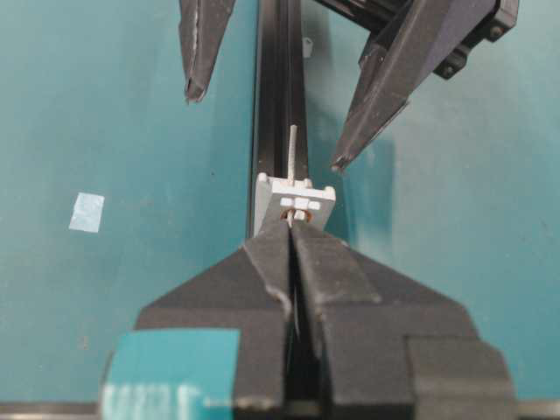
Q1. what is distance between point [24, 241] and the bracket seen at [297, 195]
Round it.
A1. 0.10 m.

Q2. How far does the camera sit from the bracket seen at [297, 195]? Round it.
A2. 0.17 m.

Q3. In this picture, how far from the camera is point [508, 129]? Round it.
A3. 0.32 m.

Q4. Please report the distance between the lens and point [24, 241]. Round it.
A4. 0.21 m.

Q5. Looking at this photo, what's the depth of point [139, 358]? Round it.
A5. 0.07 m.

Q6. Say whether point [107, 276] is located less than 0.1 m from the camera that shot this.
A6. No.

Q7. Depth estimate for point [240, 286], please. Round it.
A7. 0.09 m.

